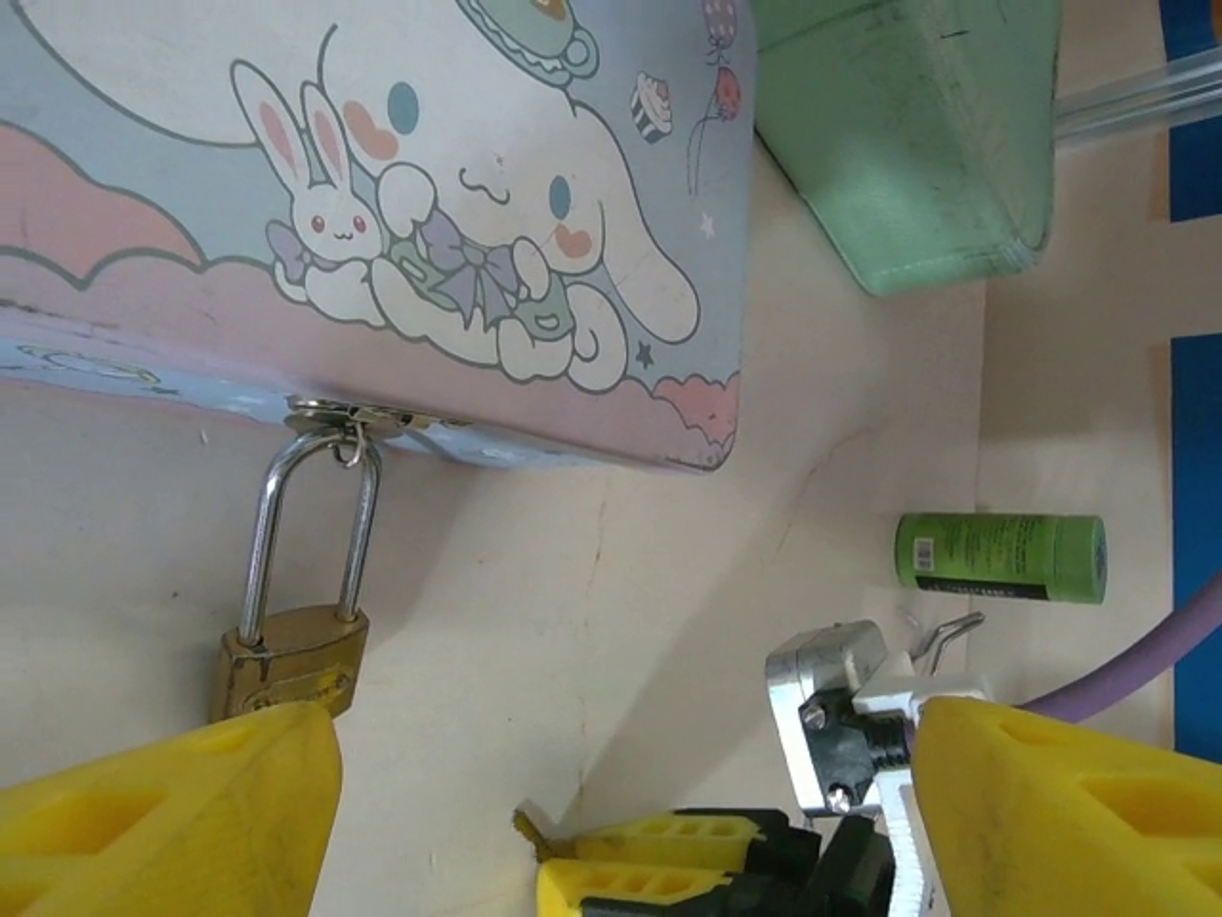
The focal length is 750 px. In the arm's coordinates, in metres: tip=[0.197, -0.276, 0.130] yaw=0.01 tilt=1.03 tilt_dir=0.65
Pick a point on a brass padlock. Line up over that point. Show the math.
Brass padlock: at (289, 661)
Where the gripper would land: (263, 653)
Gap right in the picture ≈ 0.006 m
Gap up in the picture ≈ -0.002 m
Picture right, in the arm's axes = (cos(yaw), sin(yaw)) = (cos(0.01), sin(0.01)) = (1.000, 0.010)
Picture up, in the arm's axes = (-sin(yaw), cos(yaw)) = (-0.010, 1.000)
Move = gap right · picture right + gap up · picture up = 0.006 · (1.000, 0.010) + (-0.002) · (-0.010, 1.000) = (0.006, -0.002) m
Target = tip + move = (0.197, -0.276) + (0.006, -0.002) = (0.203, -0.278) m
Length of the move = √(0.006² + (-0.002)²) = 0.006 m
Lined up before moving (within 0.02 m)? 0.006 < 0.02, so yes
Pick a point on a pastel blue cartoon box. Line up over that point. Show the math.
Pastel blue cartoon box: at (380, 211)
Where the gripper would land: (263, 653)
Gap right in the picture ≈ -0.011 m, after correcting for the viewing angle (in raw pixels, the point is right of the landing spot)
Gap up in the picture ≈ 0.073 m
Picture right, in the arm's axes = (cos(yaw), sin(yaw)) = (cos(0.01), sin(0.01)) = (1.000, 0.010)
Picture up, in the arm's axes = (-sin(yaw), cos(yaw)) = (-0.010, 1.000)
Move = gap right · picture right + gap up · picture up = -0.011 · (1.000, 0.010) + 0.073 · (-0.010, 1.000) = (-0.012, 0.073) m
Target = tip + move = (0.197, -0.276) + (-0.012, 0.073) = (0.185, -0.203) m
Length of the move = √((-0.012)² + 0.073²) = 0.074 m
Lined up before moving (within 0.02 m)? 0.074 ≥ 0.02, so no
